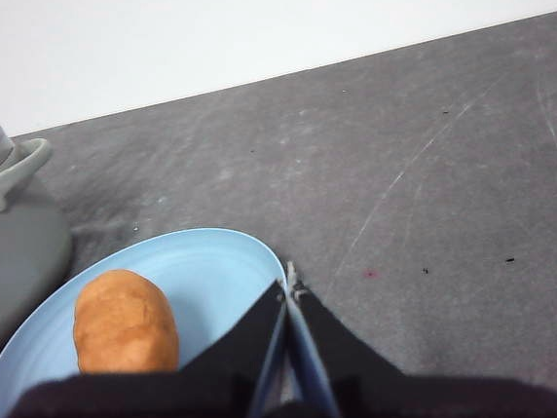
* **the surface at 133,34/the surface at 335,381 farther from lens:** the surface at 133,34
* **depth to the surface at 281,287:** 121 millimeters
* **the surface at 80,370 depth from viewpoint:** 243 millimeters
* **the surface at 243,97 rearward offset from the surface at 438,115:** 236 millimeters
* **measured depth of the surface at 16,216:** 331 millimeters
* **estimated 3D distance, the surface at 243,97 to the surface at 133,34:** 230 millimeters
